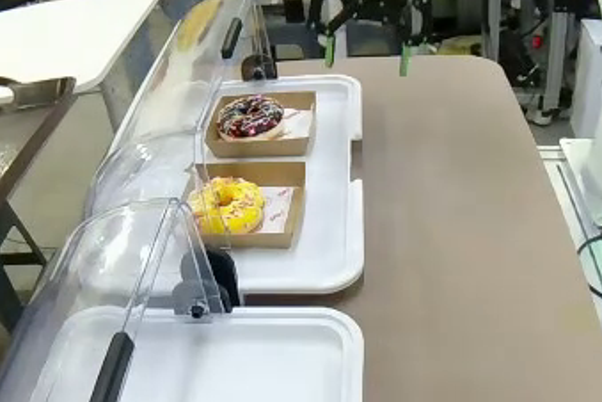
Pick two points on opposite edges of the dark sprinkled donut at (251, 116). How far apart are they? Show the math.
True size ≈ 9.2 cm
Edges: (219, 127), (281, 106)
Size in pixels = sqrt((281 - 219)^2 + (127 - 106)^2) = 65 px
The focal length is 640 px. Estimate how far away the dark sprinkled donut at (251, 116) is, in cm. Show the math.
Depth = focal length * true size / size in pixels = 640 * 9.2 / 65 = 90.6 cm
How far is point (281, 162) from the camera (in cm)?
78.2
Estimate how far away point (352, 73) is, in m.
0.99
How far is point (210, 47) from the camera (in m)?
0.68
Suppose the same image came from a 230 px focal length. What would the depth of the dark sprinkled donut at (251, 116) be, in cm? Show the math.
Depth = focal length * true size / size in pixels = 230 * 9.2 / 65 = 32.6 cm
